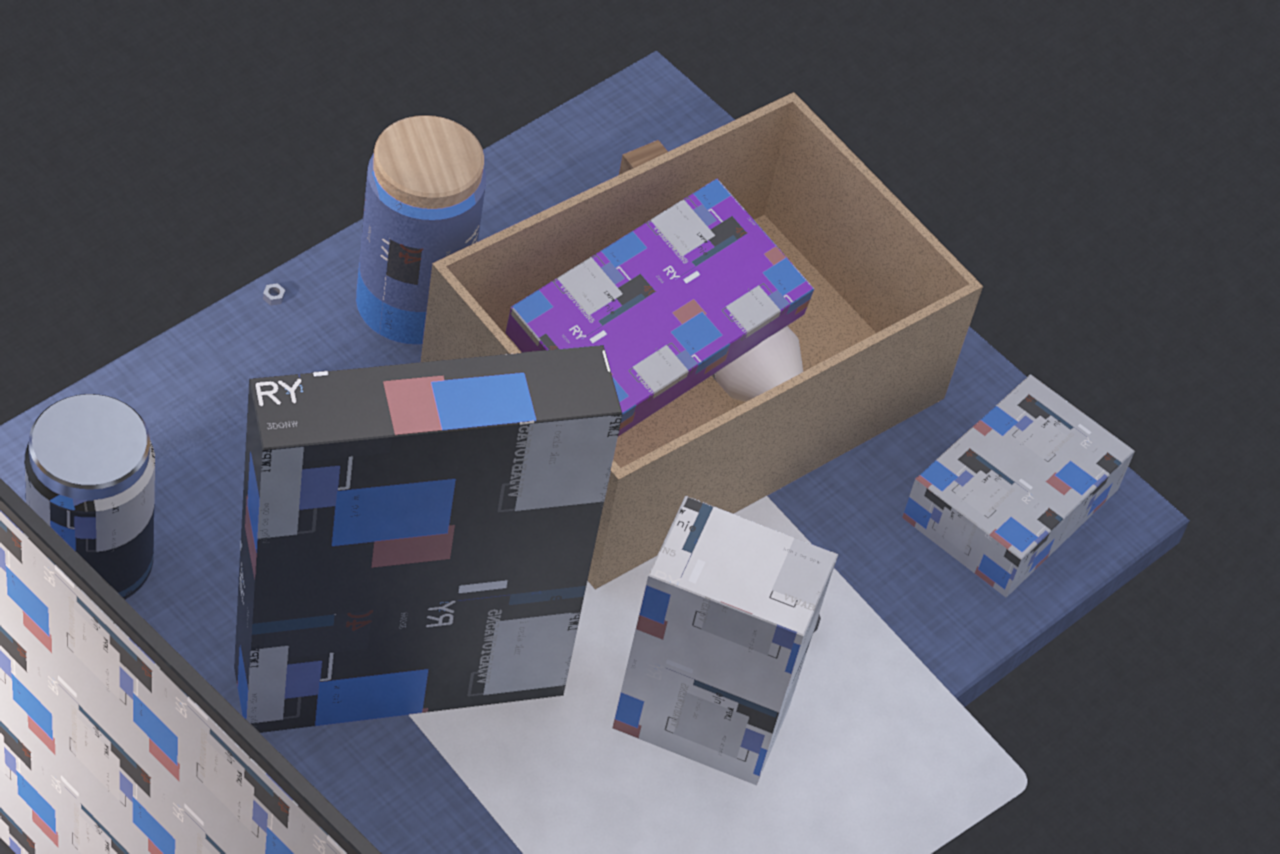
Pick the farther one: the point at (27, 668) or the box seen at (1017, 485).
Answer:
the box seen at (1017, 485)
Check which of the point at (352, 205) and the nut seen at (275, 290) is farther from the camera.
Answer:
the point at (352, 205)
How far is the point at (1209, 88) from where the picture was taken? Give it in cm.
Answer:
324 centimeters
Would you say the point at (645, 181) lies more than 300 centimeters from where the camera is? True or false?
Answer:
false
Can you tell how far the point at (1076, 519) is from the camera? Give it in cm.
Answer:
204 centimeters
